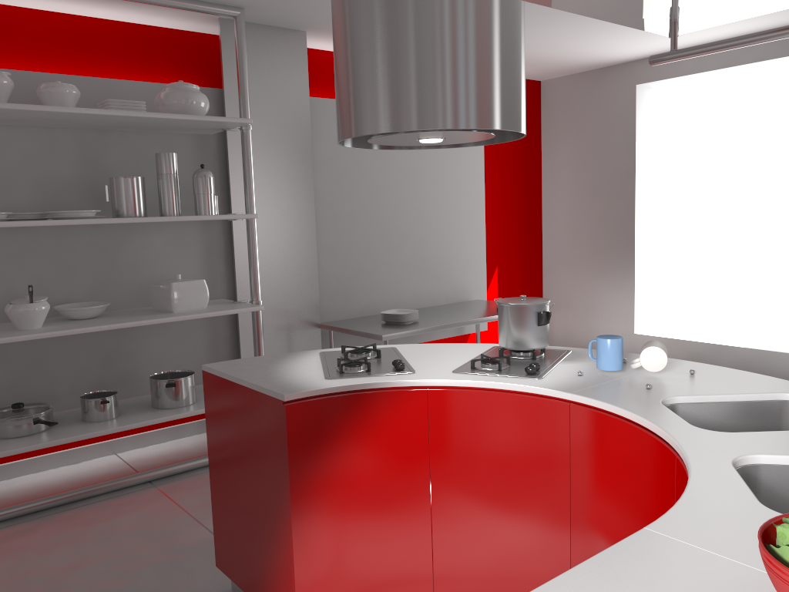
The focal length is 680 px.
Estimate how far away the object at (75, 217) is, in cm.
329.8
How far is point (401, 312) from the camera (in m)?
4.585
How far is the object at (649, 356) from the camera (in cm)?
212.0
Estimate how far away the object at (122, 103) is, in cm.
350.6
